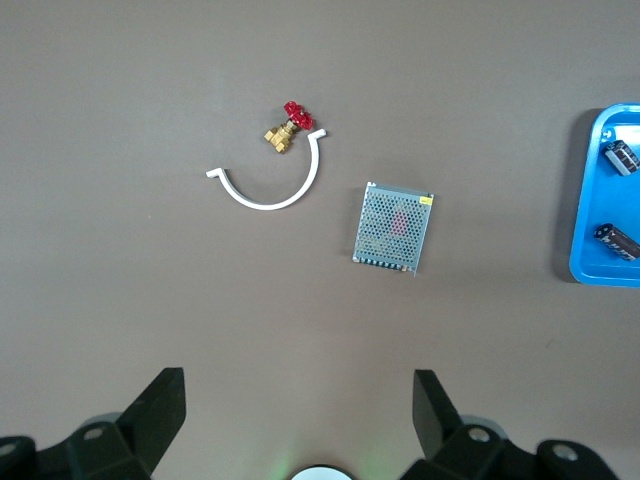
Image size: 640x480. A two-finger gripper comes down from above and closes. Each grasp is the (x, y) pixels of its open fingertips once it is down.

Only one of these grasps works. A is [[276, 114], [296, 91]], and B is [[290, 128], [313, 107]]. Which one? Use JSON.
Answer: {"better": "B", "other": "slips"}

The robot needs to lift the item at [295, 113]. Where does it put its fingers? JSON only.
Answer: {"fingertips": [[291, 127], [310, 107]]}

